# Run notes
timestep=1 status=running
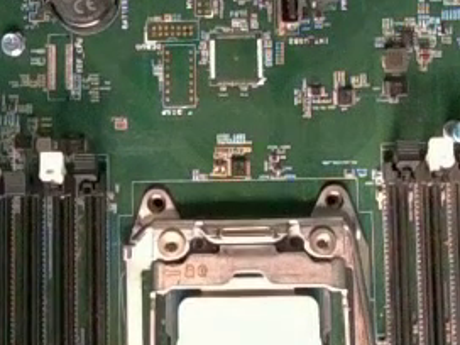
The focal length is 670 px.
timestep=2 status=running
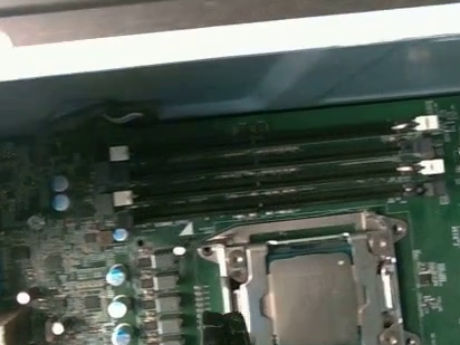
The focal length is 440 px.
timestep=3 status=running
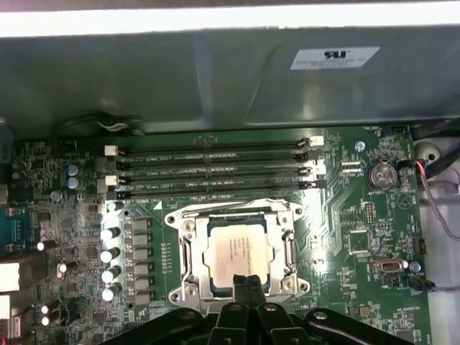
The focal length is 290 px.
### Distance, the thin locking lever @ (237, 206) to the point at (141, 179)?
7.2 cm

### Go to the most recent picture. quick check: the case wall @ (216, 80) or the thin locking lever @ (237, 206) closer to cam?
the case wall

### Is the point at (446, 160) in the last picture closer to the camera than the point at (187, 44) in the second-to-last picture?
no

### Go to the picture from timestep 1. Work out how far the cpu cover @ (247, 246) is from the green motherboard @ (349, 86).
6.0 cm

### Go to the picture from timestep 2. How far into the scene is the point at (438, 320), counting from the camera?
22.6 cm

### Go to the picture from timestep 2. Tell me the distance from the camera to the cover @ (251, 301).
21.0 cm

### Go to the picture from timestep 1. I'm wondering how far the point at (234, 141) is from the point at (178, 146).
1.8 cm

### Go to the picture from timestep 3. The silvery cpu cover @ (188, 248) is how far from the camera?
20.2 cm

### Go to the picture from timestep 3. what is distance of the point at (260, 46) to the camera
9.8 cm

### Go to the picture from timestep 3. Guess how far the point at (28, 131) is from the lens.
18.6 cm

